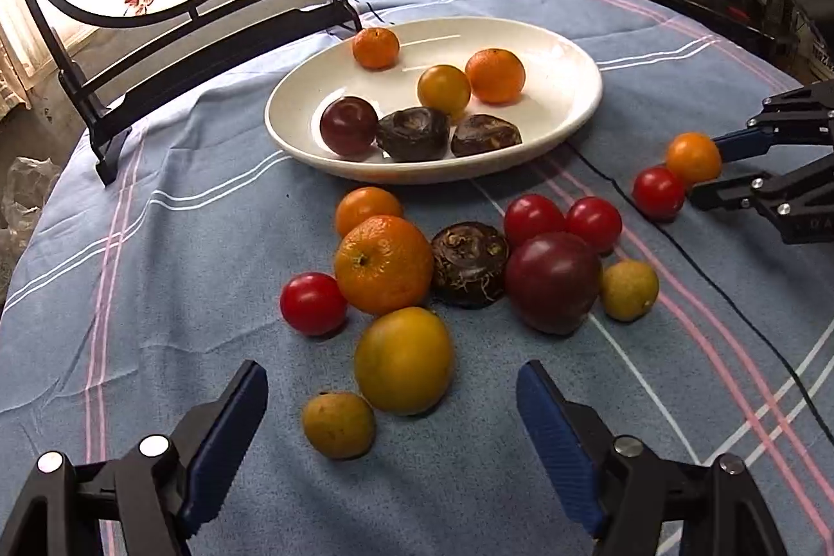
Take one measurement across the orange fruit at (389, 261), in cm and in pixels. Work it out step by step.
True size ≈ 4.1 cm
Opposite edges: (336, 278), (431, 249)
Size in pixels = √((431 - 336)² + (278 - 249)²) = 99 px
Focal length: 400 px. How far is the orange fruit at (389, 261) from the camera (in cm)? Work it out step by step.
Depth = focal length × true size / size in pixels = 400 × 4.1 / 99 = 16.6 cm
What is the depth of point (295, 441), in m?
0.148
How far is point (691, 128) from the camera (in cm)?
22.4
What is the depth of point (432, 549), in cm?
11.2
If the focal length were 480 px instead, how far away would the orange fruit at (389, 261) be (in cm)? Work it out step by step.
Depth = focal length × true size / size in pixels = 480 × 4.1 / 99 = 19.9 cm
